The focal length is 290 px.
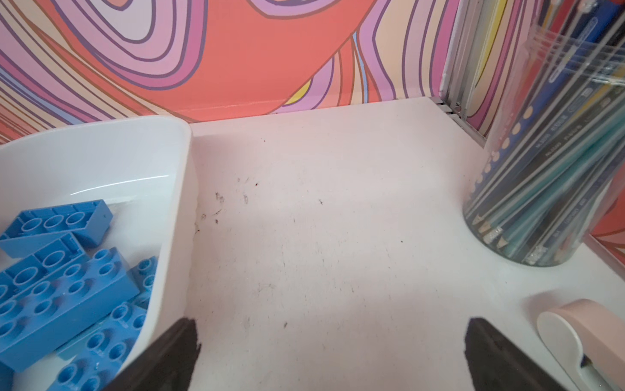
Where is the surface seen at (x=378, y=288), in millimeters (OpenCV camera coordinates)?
(48, 62, 213)

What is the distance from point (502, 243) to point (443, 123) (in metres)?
0.199

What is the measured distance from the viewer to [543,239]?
0.203 m

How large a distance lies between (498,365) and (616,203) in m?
0.302

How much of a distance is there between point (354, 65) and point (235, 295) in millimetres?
343

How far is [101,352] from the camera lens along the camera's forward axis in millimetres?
176

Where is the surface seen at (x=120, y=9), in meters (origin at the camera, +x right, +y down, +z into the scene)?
(-0.232, -0.212, 0.344)

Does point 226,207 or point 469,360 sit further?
point 226,207

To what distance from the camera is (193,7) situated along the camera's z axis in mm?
352

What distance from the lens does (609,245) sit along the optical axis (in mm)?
274

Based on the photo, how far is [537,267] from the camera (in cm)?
21.6

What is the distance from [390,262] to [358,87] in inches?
11.74

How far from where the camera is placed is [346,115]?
39.9 cm

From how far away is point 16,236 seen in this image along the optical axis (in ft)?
0.800

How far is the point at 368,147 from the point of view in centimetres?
34.1

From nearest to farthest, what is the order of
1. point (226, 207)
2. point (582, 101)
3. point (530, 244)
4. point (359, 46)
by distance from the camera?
point (582, 101)
point (530, 244)
point (226, 207)
point (359, 46)

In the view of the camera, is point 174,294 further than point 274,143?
No

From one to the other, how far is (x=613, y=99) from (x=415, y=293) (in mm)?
154

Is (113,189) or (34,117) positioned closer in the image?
(113,189)

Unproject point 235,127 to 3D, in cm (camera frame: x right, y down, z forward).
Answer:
(-10.3, -8.5, 38.6)

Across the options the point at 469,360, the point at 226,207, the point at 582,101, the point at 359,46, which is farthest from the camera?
the point at 359,46

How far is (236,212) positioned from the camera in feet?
0.894

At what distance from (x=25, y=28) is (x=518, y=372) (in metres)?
0.528
